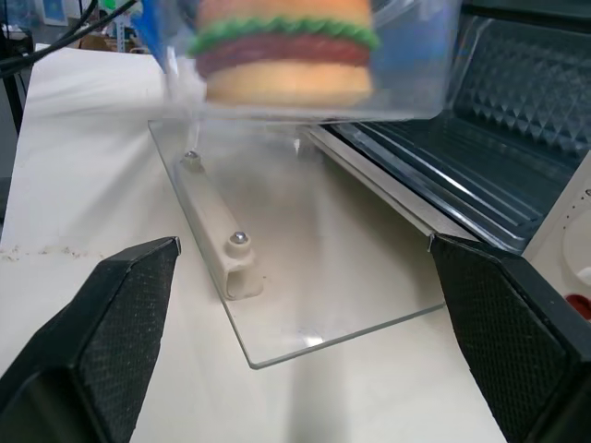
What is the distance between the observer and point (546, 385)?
5.9 cm

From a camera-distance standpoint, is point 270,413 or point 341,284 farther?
point 341,284

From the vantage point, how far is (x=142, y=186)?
28.1cm

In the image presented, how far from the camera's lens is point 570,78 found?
1.087 ft

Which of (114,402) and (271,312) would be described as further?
(271,312)

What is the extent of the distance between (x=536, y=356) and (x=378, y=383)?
0.423 ft

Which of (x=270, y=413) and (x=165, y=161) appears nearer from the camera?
(x=270, y=413)

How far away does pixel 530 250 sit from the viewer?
0.633 feet

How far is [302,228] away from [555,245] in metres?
0.15

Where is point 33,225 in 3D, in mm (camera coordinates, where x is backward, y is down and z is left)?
(-230, 3, 164)

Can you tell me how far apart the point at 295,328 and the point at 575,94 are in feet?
1.11

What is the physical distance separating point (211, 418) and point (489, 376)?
0.12 metres

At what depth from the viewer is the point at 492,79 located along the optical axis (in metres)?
0.39

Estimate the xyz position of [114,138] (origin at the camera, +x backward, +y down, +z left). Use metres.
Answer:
(-0.343, -0.078, 0.167)

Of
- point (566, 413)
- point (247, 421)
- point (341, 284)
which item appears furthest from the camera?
point (341, 284)

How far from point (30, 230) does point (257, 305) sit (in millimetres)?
152

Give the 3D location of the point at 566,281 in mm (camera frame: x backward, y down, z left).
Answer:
(-168, 28, -128)

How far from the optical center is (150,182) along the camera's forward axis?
0.942ft

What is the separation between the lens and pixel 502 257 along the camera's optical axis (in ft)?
0.24

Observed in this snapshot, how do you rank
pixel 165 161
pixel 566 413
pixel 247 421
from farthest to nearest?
pixel 165 161, pixel 247 421, pixel 566 413

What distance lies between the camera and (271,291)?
0.22 metres

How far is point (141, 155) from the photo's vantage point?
1.055ft

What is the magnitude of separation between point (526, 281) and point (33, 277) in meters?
0.23
